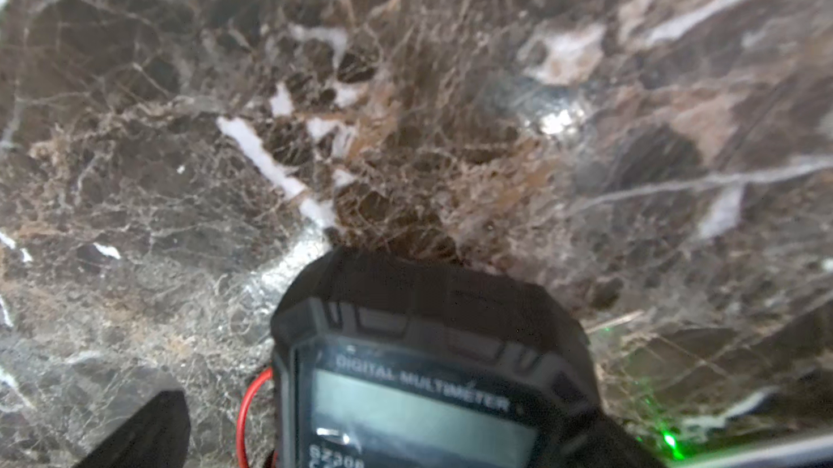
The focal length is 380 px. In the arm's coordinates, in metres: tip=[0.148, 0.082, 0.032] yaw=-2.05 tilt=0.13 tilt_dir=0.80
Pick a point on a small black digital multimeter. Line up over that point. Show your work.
Small black digital multimeter: pixel (419, 420)
Going straight down, the gripper lands at: (367, 413)
Error right in the picture ≈ 0.012 m
Error up in the picture ≈ 0.014 m
Picture right, in the arm's axes = (cos(yaw), sin(yaw)) = (cos(-2.05), sin(-2.05)) = (-0.461, -0.887)
Picture up, in the arm's axes = (-sin(yaw), cos(yaw)) = (0.887, -0.461)
Move = error right × picture right + error up × picture up = 0.012 × (-0.461, -0.887) + 0.014 × (0.887, -0.461) = (0.007, -0.017) m
Goal = tip + move = (0.148, 0.082) + (0.007, -0.017) = (0.155, 0.065) m
Distance to move = √(0.007² + (-0.017)²) = 0.018 m
Lined up before moving (within 0.02 m)? 0.018 < 0.02, so yes
